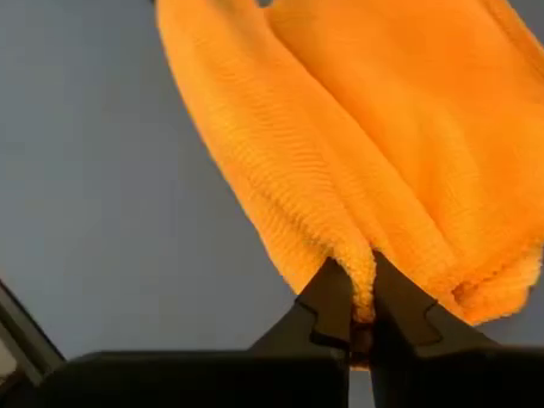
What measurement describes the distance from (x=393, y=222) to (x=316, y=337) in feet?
0.17

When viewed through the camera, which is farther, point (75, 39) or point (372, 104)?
point (75, 39)

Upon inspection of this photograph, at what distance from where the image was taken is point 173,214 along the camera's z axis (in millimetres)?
166

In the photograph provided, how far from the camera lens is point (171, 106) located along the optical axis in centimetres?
17.2

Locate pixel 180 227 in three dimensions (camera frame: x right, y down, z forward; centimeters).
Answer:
(-3.7, 1.0, 16.3)

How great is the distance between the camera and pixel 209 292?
15.4 centimetres

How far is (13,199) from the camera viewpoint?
0.21 metres

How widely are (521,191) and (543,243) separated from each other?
1.8 centimetres

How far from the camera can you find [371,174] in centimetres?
10.6

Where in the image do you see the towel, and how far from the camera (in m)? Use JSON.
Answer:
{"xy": [383, 144], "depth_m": 0.120}

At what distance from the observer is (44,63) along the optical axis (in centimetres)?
21.4

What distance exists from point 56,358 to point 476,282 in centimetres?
18.2

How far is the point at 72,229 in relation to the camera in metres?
0.19

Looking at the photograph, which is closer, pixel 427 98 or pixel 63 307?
pixel 427 98

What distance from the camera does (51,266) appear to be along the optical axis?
196 mm

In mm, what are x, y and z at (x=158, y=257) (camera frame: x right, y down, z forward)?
(-47, 22, 167)

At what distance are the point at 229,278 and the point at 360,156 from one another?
0.07 m

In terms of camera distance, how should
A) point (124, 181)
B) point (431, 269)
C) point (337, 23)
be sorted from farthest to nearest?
point (124, 181) > point (337, 23) > point (431, 269)
